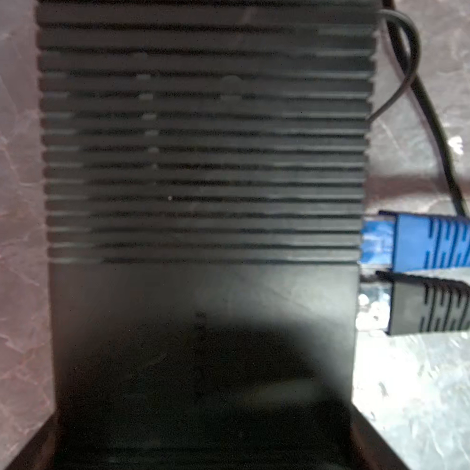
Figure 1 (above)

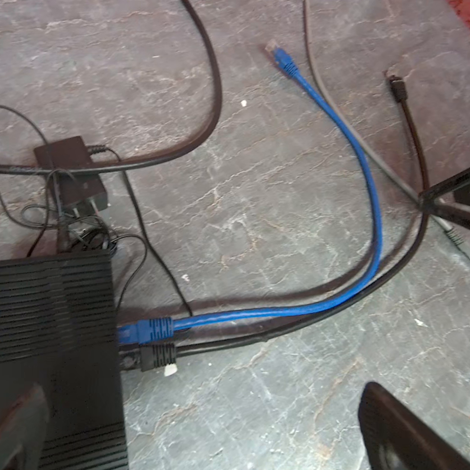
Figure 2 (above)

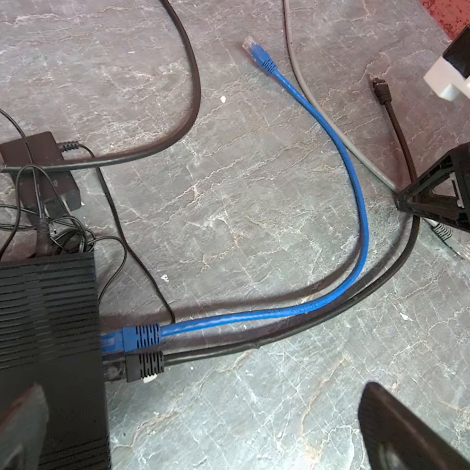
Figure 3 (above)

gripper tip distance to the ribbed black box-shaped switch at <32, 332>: 4.4 inches
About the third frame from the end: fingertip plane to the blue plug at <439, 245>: 0.5 inches
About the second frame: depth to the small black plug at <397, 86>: 15.3 inches
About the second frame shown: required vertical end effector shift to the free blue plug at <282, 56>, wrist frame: 3.2 inches up
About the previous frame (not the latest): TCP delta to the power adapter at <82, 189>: 3.2 inches left, 0.2 inches up and 5.8 inches forward
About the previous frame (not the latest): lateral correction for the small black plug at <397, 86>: Right
